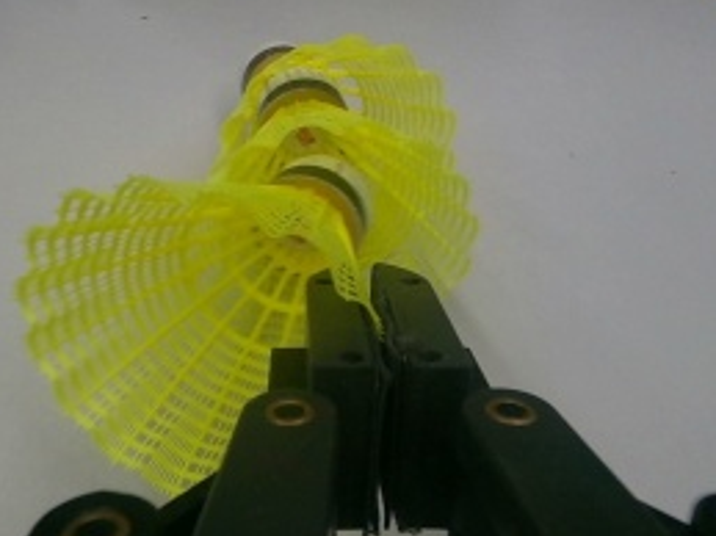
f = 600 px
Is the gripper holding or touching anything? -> The edge of a yellow shuttlecock
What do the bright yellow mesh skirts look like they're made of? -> They seem to be made of thin, flexible plastic.
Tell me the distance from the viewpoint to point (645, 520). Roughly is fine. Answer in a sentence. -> It's 56 mm away.
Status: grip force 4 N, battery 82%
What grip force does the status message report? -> 4 N
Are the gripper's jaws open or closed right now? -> Nearly closed
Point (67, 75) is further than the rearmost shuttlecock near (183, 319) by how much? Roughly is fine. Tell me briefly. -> Roughly 71 mm farther from the camera.
